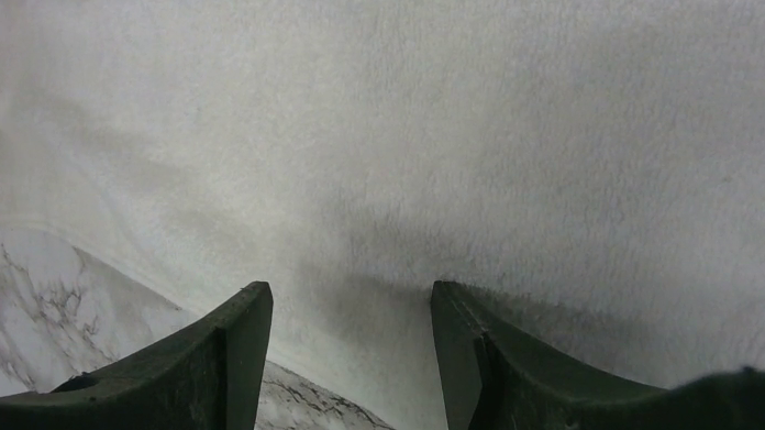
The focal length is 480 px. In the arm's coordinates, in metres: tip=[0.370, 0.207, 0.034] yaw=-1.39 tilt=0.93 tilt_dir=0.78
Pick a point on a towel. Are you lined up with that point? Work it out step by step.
Towel: pixel (434, 130)
Spot straight below the gripper: (386, 278)
Offset right in the picture ~ 0.018 m
Offset up in the picture ~ 0.049 m
Picture right, in the arm's axes = (cos(yaw), sin(yaw)) = (cos(-1.39), sin(-1.39)) = (0.180, -0.984)
Picture up, in the arm's axes = (-sin(yaw), cos(yaw)) = (0.984, 0.180)
Move = offset right * picture right + offset up * picture up = 0.018 * (0.180, -0.984) + 0.049 * (0.984, 0.180) = (0.051, -0.009) m
Goal = tip + move = (0.370, 0.207) + (0.051, -0.009) = (0.421, 0.198) m
Length of the move = sqrt(0.051**2 + (-0.009)**2) = 0.052 m
Lined up (within 0.02 m)? 0.052 >= 0.02, so no
